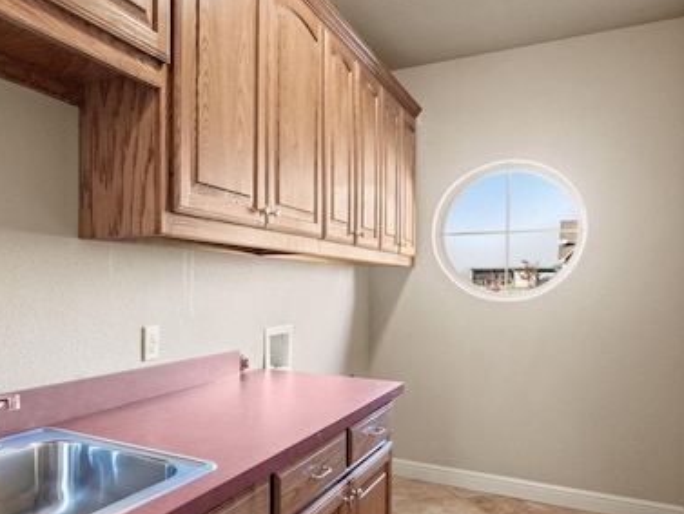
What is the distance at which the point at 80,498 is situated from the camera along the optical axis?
1151 mm

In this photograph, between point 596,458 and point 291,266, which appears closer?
point 291,266

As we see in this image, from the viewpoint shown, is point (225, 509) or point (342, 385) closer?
point (225, 509)

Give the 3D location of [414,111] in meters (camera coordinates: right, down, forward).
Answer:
(0.41, -0.86, 3.48)

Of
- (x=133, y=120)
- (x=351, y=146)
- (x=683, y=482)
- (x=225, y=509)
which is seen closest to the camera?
(x=225, y=509)

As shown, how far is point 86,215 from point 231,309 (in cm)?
85

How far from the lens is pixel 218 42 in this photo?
1510 mm

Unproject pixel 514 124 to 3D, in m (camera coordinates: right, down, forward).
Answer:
(0.97, -0.76, 3.50)

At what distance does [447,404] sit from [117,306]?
8.20 feet

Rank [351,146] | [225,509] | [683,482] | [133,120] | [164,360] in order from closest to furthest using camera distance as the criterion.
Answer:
[225,509]
[133,120]
[164,360]
[351,146]
[683,482]

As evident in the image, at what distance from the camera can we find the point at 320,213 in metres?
2.13

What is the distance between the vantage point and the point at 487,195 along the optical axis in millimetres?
3597

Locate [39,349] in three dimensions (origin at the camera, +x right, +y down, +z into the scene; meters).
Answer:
(-0.79, 0.24, 1.33)

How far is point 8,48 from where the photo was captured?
116cm

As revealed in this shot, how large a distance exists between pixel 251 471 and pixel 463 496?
2.64m

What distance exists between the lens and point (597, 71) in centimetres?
337

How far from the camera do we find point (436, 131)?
12.0 feet

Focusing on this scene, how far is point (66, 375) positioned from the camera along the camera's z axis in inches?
55.2

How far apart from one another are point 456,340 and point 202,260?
202 centimetres

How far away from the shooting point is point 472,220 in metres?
3.65

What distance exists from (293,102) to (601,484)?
276cm

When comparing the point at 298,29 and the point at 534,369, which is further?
the point at 534,369

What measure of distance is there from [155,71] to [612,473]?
3.20 metres
